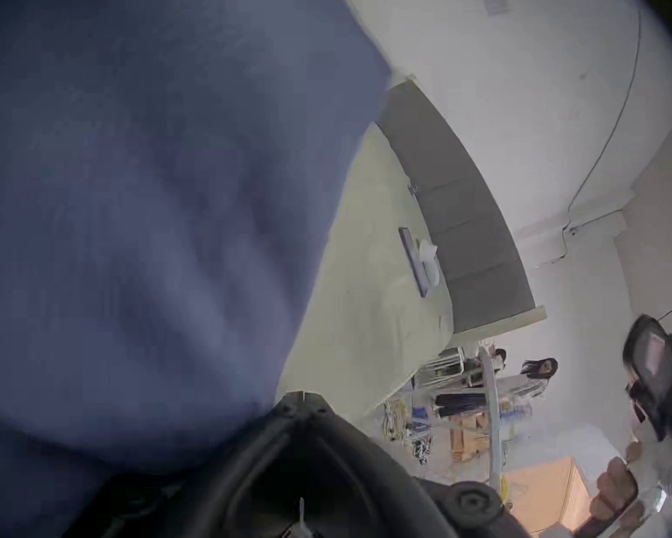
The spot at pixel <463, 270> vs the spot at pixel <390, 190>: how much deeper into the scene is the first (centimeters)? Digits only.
16.2
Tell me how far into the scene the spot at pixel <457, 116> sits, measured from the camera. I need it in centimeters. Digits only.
132.8
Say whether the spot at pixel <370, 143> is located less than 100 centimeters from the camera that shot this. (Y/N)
Y
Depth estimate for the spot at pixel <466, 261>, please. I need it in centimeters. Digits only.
74.3
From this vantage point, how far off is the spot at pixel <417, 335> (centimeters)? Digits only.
43.6
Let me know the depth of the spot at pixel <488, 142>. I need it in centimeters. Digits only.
155.9
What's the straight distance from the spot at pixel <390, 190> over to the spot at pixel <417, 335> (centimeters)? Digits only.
34.0
